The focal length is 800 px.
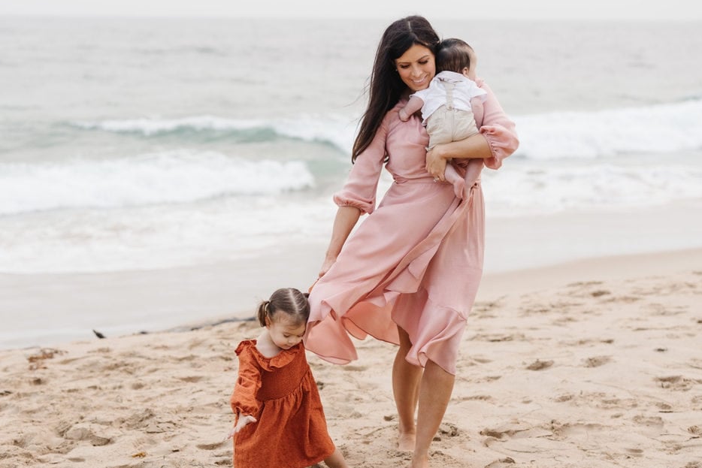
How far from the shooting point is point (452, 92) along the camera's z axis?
3035mm

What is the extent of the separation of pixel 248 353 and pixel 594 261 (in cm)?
535

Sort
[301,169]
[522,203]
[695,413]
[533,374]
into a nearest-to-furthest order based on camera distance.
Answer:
[695,413] < [533,374] < [522,203] < [301,169]

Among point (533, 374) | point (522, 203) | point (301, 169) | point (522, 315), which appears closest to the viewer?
point (533, 374)

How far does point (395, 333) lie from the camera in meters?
3.43

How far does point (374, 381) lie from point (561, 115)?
16.1 metres

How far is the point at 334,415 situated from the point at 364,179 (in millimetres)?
1465

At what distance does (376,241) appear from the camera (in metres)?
3.16

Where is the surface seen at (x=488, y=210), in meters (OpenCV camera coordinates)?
(1.72, -0.29, 10.00)

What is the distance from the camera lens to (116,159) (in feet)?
44.4

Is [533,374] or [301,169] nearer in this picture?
[533,374]

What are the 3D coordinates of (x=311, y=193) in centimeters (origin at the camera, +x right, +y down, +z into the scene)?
(-59, -60, 1181)

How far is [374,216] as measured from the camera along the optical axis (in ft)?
10.5

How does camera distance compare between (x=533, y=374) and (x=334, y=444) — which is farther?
(x=533, y=374)

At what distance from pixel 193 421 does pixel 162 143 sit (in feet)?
38.9

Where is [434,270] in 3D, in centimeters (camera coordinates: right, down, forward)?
(33, 14, 319)

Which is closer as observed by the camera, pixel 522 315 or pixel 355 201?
pixel 355 201

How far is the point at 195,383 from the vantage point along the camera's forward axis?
4658 mm

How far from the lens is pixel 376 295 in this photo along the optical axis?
320 cm

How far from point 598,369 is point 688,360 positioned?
516 millimetres

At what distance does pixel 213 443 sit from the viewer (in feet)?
12.4

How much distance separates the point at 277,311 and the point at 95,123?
14.6 meters

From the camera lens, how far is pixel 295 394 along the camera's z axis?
3.19 meters
